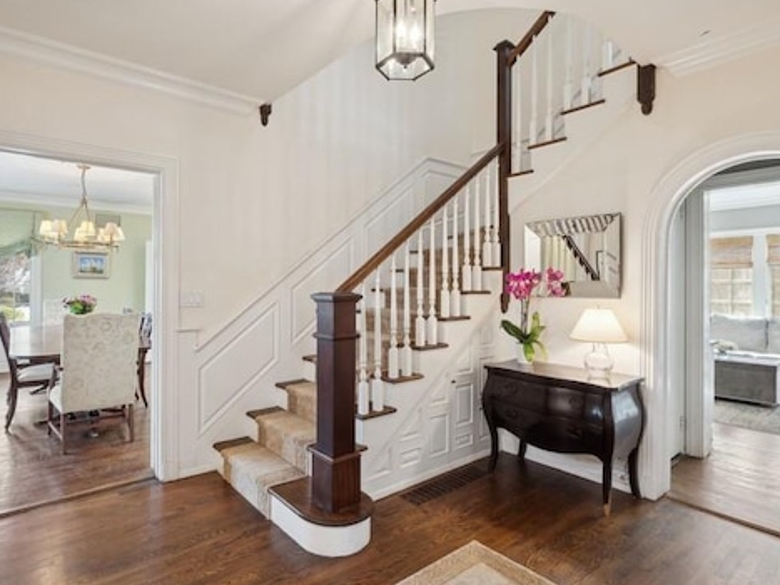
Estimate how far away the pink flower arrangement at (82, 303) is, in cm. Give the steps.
Opposite edges: (64, 307), (97, 301)
Real size: about 38.7 cm
Size in pixels = sqrt((97 - 64)^2 + (307 - 301)^2) = 34 px
Focal length: about 470 px
Depth = focal length * real size / size in pixels = 470 * 38.7 / 34 = 535.0 cm
